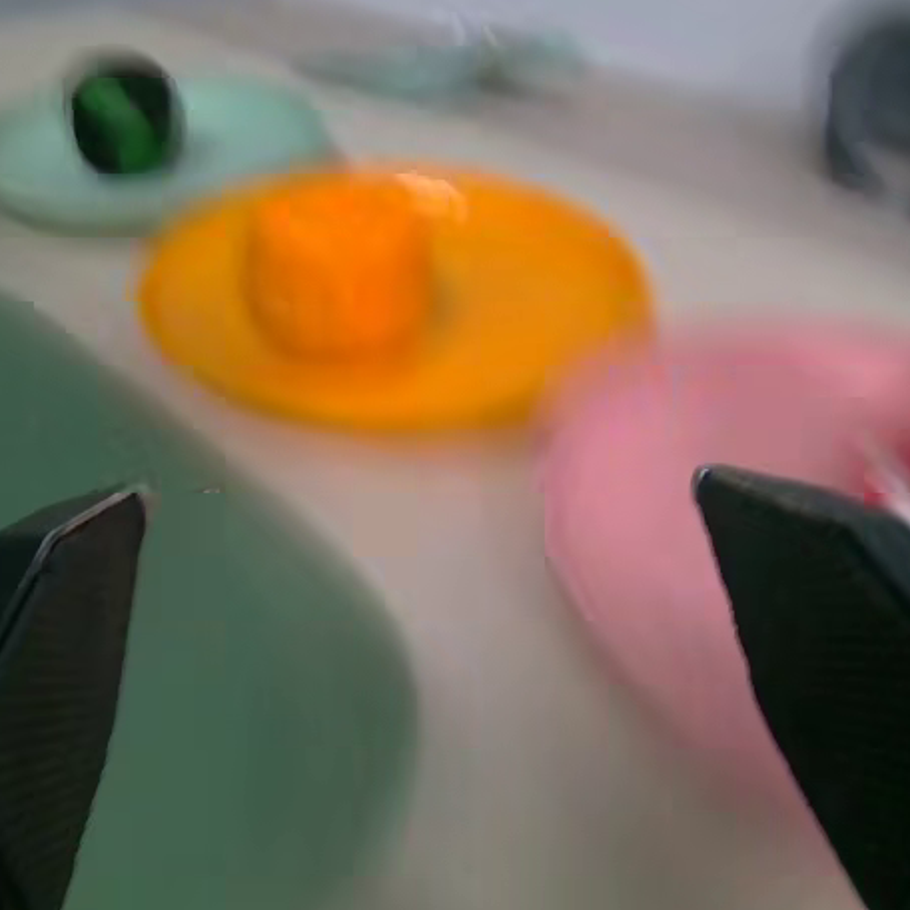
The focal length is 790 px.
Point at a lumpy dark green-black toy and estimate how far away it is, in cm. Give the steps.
Pixel: (124, 102)
Opposite edges: (115, 57), (138, 173)
Span in pixels = sqrt((138 - 115)^2 + (173 - 57)^2) = 118 px
Physical span: about 5.9 cm
Distance = focal length * physical span / span in pixels = 790 * 5.9 / 118 = 39.5 cm
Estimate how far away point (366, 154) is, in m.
0.451
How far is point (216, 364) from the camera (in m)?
0.284
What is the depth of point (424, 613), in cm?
20.5
